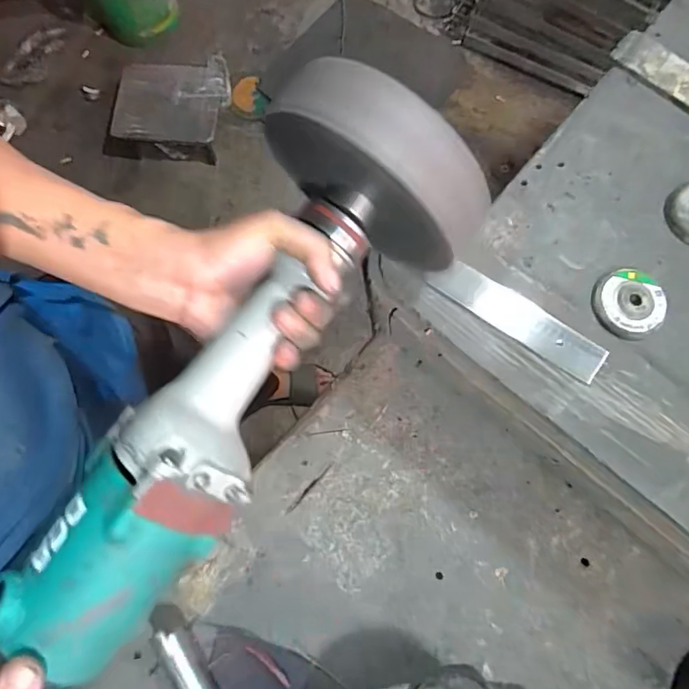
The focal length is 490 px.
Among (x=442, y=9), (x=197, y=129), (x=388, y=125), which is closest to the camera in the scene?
(x=388, y=125)

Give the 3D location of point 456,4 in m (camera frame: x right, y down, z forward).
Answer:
(0.386, -1.178, 1.698)

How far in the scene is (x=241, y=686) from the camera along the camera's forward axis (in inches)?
18.85

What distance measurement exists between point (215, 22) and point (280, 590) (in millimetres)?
2101

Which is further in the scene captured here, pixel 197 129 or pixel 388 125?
pixel 197 129

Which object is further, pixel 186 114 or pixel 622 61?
pixel 186 114

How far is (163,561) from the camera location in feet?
0.984

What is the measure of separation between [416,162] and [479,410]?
0.341 metres

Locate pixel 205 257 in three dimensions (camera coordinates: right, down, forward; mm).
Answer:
(-89, -56, 316)

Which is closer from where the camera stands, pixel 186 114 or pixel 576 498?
pixel 576 498

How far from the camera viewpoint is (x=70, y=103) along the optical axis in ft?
5.697

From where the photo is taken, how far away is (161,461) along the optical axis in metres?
0.281

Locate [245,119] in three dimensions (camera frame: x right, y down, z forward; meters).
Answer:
(-0.344, -0.785, 1.709)

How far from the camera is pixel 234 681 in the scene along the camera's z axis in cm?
48.0

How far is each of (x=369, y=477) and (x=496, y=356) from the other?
20.7 cm

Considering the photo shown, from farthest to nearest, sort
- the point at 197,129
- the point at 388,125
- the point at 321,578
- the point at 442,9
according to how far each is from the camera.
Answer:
1. the point at 442,9
2. the point at 197,129
3. the point at 321,578
4. the point at 388,125

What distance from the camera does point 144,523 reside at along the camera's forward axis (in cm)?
28.1

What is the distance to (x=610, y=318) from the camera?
1.860ft

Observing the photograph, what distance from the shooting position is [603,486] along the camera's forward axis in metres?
0.409

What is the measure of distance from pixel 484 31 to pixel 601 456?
1759mm

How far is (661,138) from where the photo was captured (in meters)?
0.635

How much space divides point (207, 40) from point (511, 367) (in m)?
2.035

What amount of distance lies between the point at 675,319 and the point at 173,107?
59.64 inches
